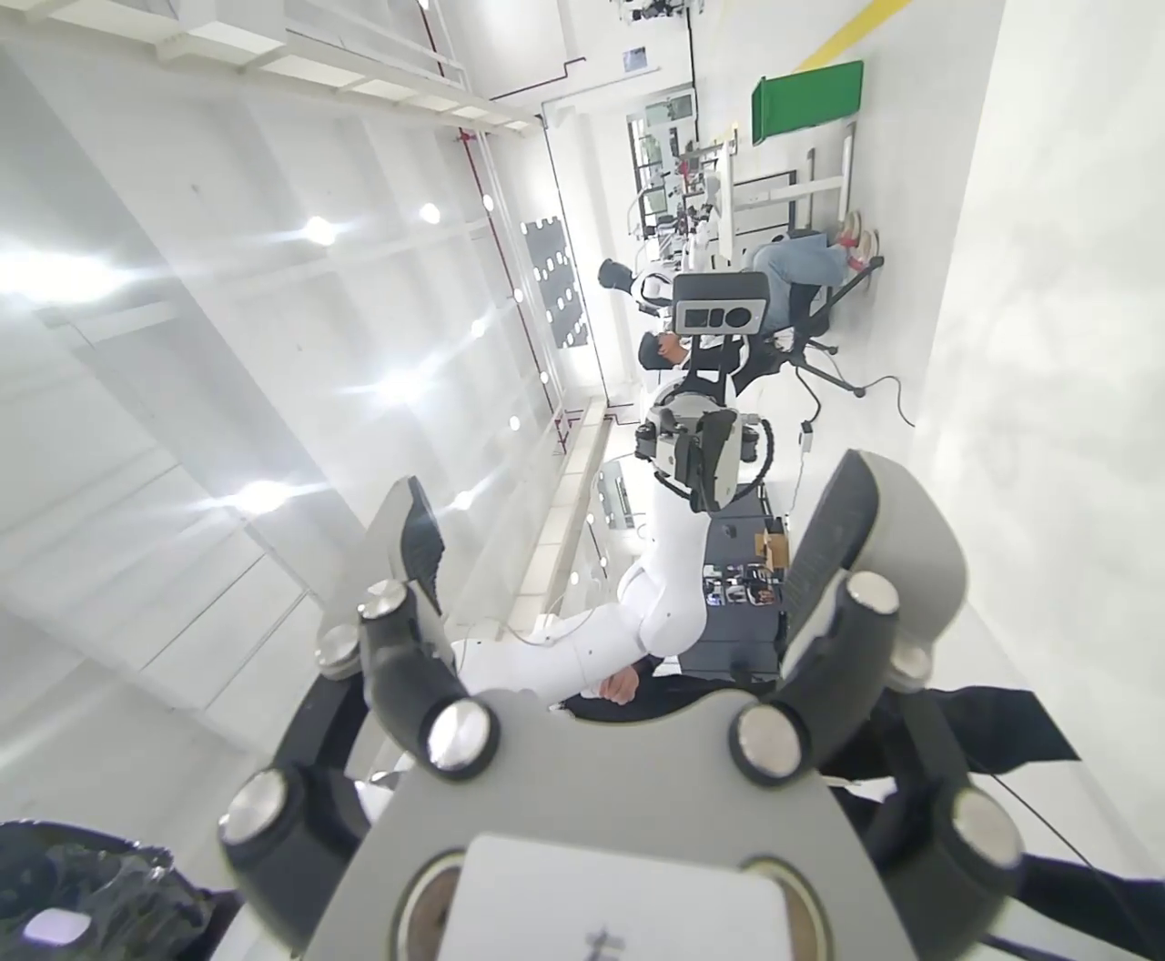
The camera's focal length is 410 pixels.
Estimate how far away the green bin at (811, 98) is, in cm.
184.9
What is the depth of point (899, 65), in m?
1.61
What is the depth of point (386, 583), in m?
0.08
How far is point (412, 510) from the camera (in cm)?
10.1
